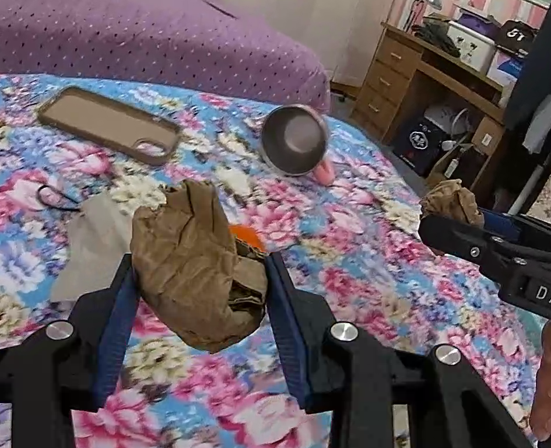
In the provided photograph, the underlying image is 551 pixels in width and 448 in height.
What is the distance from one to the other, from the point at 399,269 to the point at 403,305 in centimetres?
5.3

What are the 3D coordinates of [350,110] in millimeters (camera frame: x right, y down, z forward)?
(588, -825, 2583)

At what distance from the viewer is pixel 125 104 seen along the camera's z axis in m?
0.353

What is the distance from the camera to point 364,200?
41.6 cm

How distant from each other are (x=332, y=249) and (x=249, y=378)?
0.158 m

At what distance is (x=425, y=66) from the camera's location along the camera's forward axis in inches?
75.70

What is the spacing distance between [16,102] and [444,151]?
83.87 inches

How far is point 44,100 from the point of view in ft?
1.032

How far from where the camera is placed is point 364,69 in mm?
2878

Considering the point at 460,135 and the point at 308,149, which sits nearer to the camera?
the point at 308,149

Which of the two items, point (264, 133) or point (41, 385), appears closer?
point (41, 385)

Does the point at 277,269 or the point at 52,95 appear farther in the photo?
the point at 52,95

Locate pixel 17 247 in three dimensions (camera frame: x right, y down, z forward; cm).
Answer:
(-16.7, 2.1, 19.3)

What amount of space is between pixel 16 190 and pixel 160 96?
232mm

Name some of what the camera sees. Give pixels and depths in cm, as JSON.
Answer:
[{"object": "wads", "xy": [195, 265], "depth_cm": 10.1}]

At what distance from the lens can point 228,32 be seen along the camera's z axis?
99.4cm

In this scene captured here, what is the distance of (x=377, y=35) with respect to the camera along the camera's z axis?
8.889 ft

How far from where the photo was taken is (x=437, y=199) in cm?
19.9
